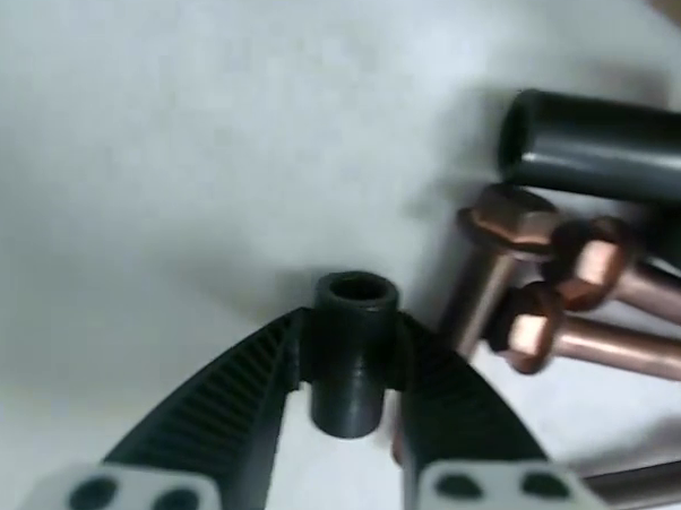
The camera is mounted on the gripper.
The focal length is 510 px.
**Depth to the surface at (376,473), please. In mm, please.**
158 millimeters.

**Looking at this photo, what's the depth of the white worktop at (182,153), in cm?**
11.7 centimeters.

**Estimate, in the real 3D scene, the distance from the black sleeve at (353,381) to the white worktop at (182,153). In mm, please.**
67 millimeters.

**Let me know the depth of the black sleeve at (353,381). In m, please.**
0.123 meters.

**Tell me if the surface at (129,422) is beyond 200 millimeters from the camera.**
No.

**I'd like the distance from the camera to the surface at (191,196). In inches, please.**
4.8 inches.

